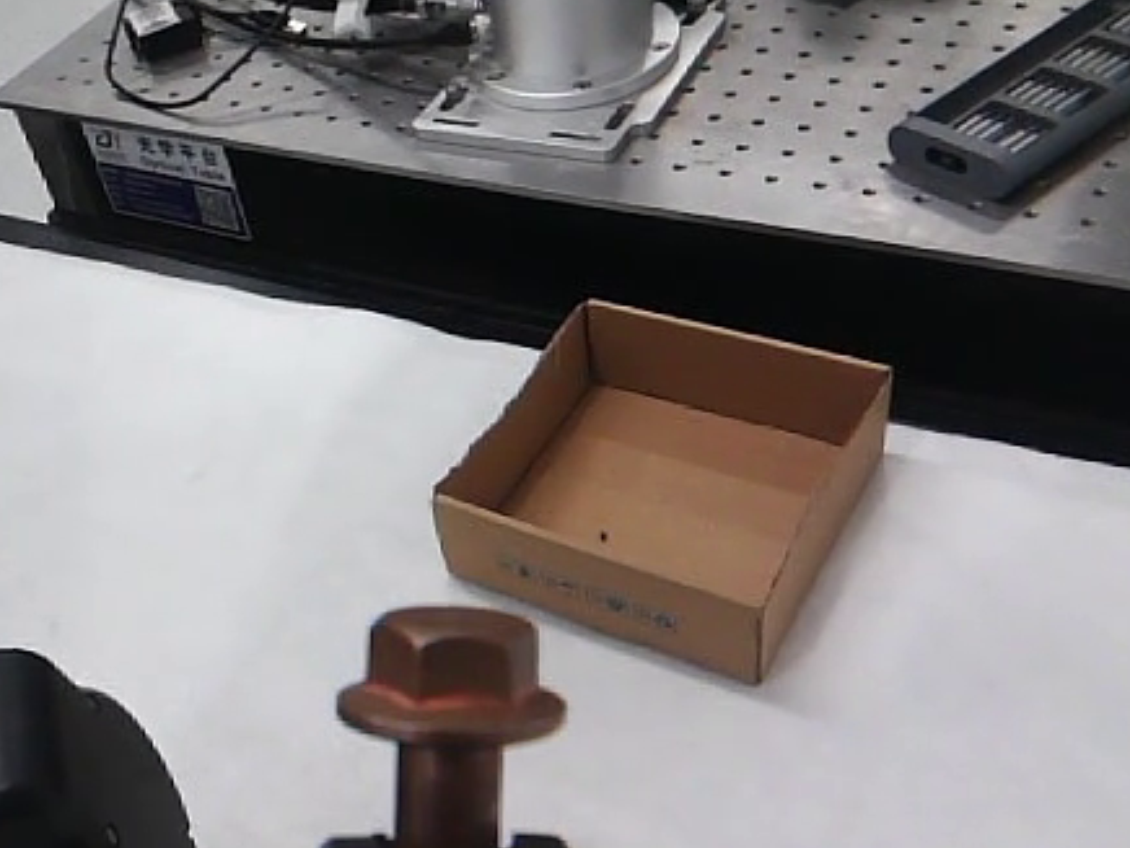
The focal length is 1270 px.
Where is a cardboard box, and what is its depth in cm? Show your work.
Pixel: (662, 494)
Edge pixels: (500, 416), (839, 531)
Apparent size = √((839 − 500)² + (531 − 416)²) = 358 px
Real size ≈ 15.5 cm
Depth = focal length × real size ÷ apparent size = 1270 × 15.5 ÷ 358 = 55.0 cm
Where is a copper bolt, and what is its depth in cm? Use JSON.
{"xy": [454, 693], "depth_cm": 10.6}
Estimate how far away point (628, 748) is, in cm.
50.4
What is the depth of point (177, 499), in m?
0.641
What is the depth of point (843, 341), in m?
0.648
